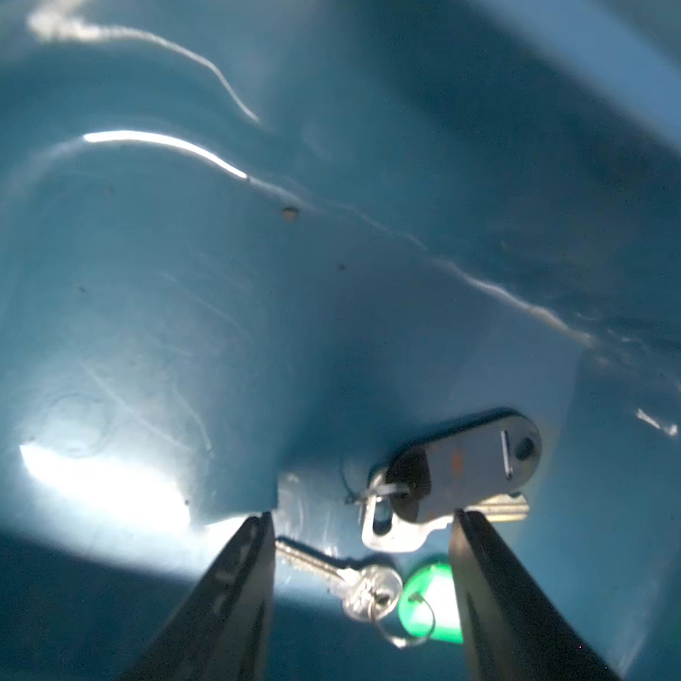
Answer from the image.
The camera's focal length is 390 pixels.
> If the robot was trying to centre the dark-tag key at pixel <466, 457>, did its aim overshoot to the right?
No.
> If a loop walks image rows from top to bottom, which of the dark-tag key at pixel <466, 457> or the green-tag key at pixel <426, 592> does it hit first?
The dark-tag key.
